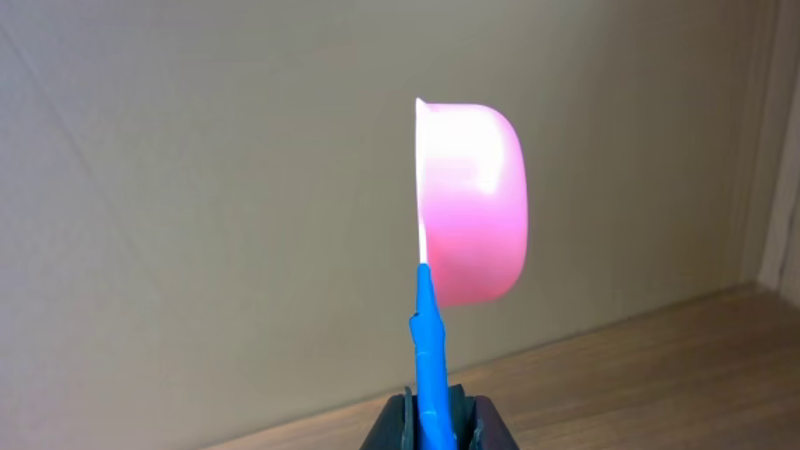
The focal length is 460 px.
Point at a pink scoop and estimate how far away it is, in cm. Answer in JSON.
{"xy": [471, 175], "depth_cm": 12.7}
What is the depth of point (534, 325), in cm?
64.4
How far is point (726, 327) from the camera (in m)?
0.612
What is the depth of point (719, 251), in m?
0.641
